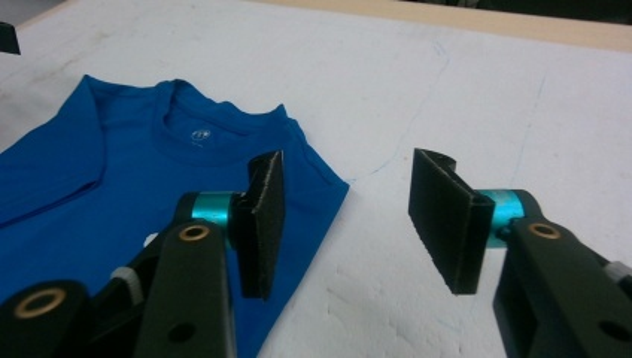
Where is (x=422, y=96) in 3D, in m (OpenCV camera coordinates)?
(0.082, -0.063, 0.249)

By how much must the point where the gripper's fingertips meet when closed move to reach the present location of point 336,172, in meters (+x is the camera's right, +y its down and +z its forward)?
(0.005, -0.011, 0.104)

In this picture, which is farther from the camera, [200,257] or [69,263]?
[69,263]

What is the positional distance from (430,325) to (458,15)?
11.40 inches

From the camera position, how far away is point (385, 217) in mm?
190

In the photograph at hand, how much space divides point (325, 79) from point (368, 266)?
6.77 inches

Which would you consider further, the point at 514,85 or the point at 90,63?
the point at 90,63

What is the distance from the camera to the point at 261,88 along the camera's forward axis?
0.949 feet

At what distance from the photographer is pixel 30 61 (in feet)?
1.33

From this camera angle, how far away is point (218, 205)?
85mm

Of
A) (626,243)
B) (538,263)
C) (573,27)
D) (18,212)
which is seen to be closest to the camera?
(538,263)

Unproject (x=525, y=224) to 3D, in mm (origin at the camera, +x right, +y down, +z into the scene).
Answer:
(47, 10, 72)

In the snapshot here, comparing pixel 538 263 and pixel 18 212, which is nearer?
pixel 538 263

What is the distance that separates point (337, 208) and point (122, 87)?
26.2 centimetres

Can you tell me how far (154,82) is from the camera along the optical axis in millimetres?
326

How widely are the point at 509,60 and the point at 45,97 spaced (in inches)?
17.80

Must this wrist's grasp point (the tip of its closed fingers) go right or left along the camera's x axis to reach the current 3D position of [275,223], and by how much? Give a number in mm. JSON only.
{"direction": "left", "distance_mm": 21}

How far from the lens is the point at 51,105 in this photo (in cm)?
33.3

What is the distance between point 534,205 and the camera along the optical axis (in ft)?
0.26

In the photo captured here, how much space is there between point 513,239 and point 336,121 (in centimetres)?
18.8

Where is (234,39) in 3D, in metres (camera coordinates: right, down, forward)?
(-0.089, -0.152, 0.354)

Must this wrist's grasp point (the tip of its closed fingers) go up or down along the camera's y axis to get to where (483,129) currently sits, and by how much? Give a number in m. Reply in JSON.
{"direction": "up", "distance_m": 0.040}

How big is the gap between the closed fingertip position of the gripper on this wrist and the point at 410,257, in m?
0.08

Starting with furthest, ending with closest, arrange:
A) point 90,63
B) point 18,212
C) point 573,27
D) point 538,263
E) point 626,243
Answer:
1. point 90,63
2. point 573,27
3. point 18,212
4. point 626,243
5. point 538,263

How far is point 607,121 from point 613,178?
0.05 meters

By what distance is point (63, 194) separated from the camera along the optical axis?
0.24 meters

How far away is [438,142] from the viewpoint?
218 mm
